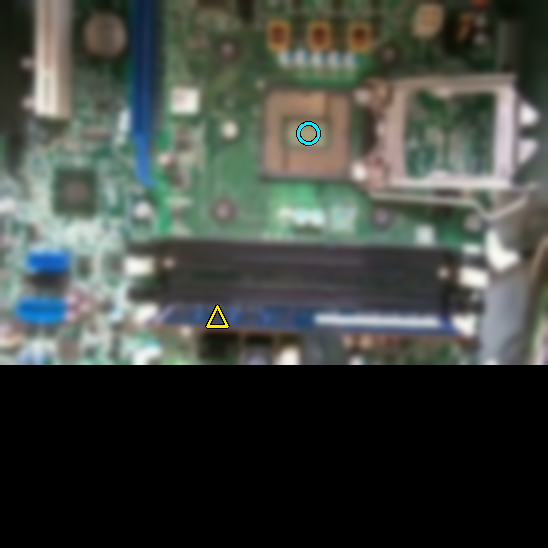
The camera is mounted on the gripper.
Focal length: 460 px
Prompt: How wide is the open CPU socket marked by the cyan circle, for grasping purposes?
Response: 4.0 cm

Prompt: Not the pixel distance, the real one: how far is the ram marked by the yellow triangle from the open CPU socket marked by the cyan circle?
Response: 9.3 cm

